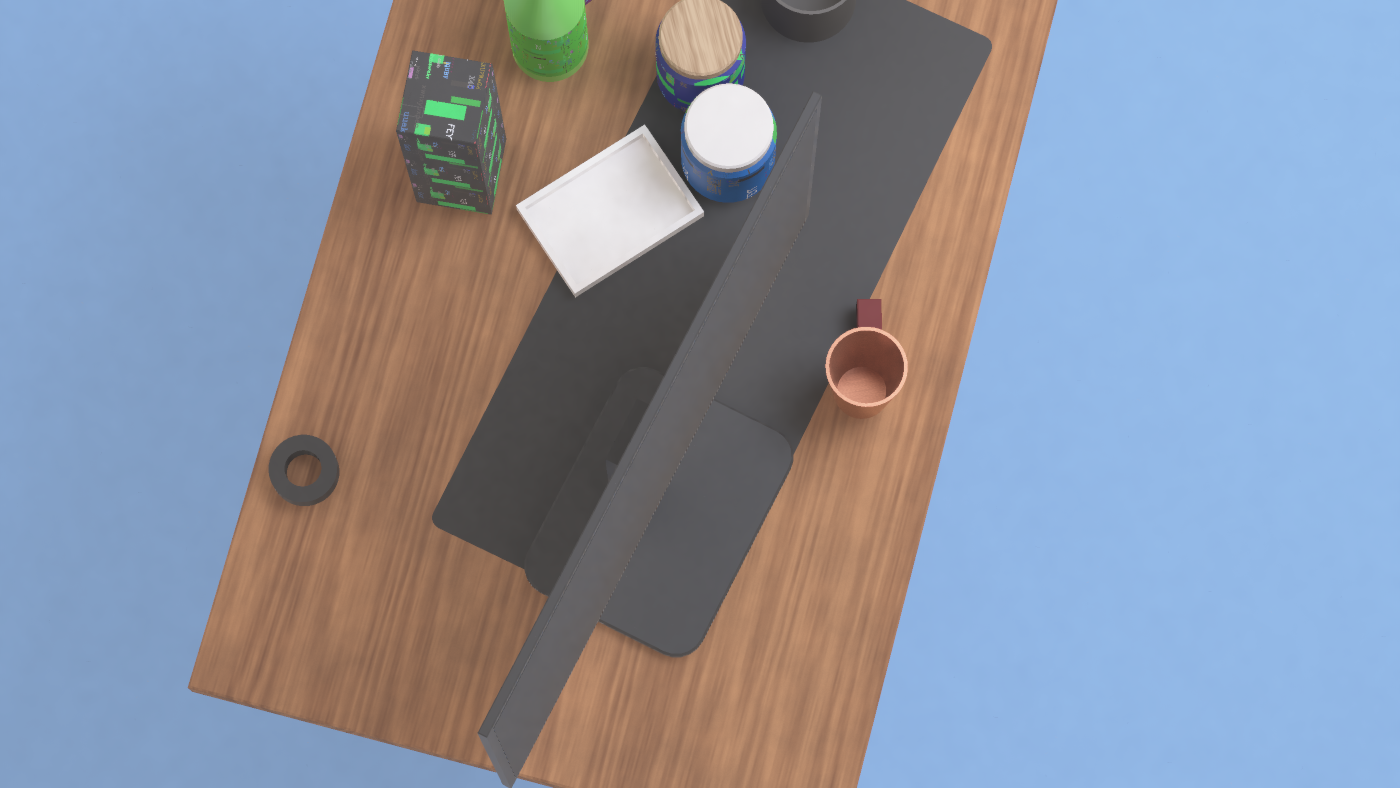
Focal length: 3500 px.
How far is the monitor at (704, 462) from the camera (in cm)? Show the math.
True size ≈ 16.8 cm
Edges: (603, 409), (774, 499)
Size in the image = √((774 - 603)² + (499 - 409)²) = 193 px
Depth = focal length × true size / size in the image = 3500 × 16.8 / 193 = 304.7 cm
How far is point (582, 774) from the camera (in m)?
2.99
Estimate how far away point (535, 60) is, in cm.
307.3
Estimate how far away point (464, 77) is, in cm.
290.2
